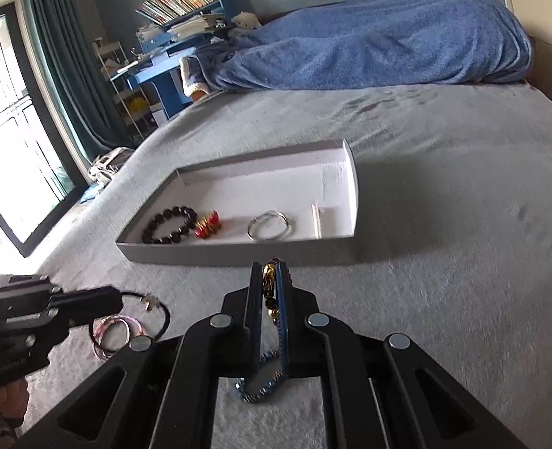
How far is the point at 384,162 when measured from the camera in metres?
0.342

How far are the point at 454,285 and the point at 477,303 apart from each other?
0.094ft

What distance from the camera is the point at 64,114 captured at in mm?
1288

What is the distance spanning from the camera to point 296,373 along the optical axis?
68 mm

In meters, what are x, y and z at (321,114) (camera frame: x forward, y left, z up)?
(0.535, -0.103, 0.244)

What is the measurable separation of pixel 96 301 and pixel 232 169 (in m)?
0.311

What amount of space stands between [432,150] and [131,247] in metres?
0.448

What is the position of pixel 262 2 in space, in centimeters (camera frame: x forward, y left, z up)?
(120.7, 7.1, 143.3)

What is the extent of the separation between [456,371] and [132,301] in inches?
12.70

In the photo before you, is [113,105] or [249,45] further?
[113,105]

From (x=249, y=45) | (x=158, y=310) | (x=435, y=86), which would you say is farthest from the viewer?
(x=249, y=45)

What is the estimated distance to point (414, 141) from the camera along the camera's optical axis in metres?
0.367

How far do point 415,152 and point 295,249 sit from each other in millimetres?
262

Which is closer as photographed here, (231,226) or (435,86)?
(231,226)

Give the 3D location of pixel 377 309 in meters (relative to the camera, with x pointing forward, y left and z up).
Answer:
(0.187, -0.082, -0.069)

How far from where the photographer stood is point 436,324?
16.0 cm

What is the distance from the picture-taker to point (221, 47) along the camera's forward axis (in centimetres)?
98.5

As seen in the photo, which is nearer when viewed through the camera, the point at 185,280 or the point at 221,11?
the point at 185,280

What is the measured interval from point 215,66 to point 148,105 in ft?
4.599

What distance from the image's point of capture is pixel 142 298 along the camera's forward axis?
0.257 metres

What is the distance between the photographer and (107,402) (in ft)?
0.149

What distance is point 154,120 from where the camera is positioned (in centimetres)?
185.0

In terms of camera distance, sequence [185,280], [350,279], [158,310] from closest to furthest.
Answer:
[350,279]
[158,310]
[185,280]
